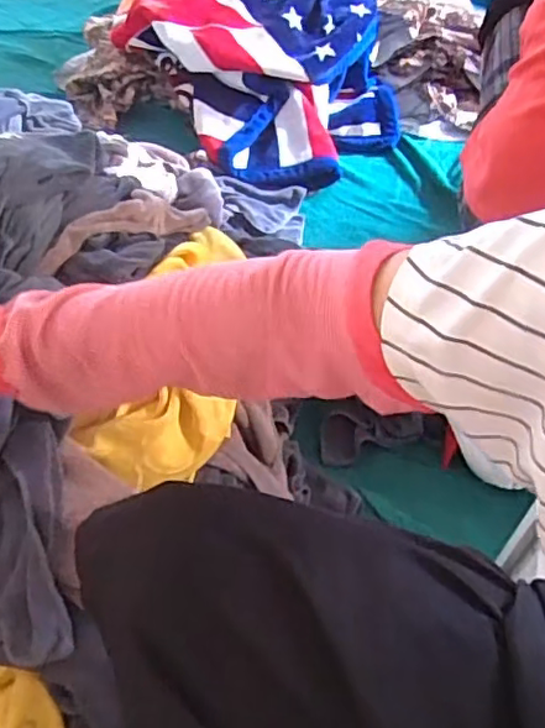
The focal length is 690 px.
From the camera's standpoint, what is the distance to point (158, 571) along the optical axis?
1.326 ft

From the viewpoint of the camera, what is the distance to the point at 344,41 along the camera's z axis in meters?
1.288

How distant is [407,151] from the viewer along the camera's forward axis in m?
1.307

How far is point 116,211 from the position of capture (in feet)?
2.186

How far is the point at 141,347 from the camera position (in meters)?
0.419

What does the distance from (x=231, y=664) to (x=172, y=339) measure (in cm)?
17.1

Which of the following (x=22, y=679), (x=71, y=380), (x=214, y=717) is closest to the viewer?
(x=214, y=717)

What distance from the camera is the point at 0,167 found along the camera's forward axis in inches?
25.22

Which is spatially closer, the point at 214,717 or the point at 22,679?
the point at 214,717

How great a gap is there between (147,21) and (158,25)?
96 mm

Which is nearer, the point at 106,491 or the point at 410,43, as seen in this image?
the point at 106,491

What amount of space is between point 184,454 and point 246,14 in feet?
3.210

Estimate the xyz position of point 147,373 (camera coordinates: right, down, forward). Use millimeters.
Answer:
(-76, 4, 429)

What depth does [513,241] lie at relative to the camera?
0.267 m

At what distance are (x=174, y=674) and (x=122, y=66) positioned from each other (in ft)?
4.350

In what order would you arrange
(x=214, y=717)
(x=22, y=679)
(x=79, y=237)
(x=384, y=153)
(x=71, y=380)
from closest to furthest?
1. (x=214, y=717)
2. (x=71, y=380)
3. (x=22, y=679)
4. (x=79, y=237)
5. (x=384, y=153)

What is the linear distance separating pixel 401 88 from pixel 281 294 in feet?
3.806

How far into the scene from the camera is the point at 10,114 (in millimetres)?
1112

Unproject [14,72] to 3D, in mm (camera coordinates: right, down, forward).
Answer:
(-627, -702, 1559)

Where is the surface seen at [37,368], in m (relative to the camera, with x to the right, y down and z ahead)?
(-0.148, 0.001, 0.440)

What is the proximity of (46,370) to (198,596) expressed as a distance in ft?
0.531

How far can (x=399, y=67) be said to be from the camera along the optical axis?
1378mm

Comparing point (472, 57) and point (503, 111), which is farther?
point (472, 57)
